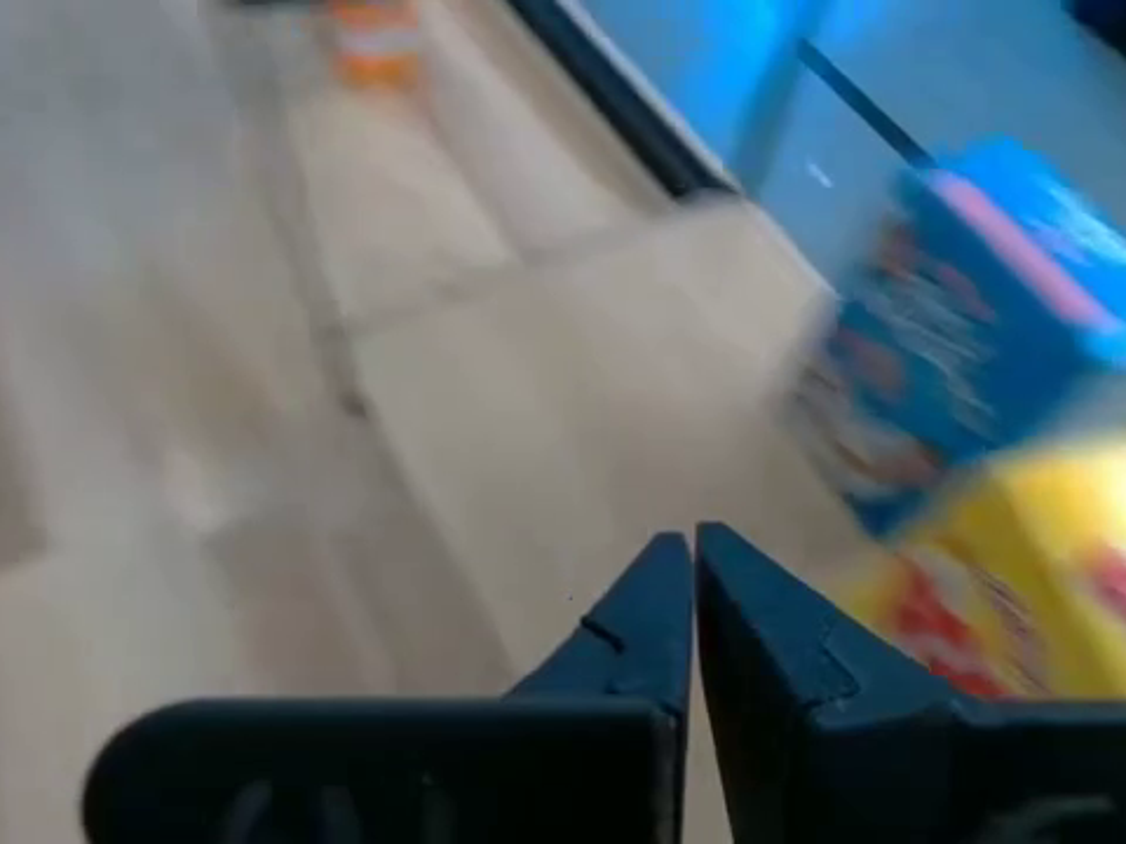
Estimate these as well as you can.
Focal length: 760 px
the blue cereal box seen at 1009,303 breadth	2.8 inches
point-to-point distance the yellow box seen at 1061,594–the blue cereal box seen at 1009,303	3.1 inches
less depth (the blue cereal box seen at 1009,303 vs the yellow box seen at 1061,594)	The yellow box
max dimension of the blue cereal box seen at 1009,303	4.9 inches
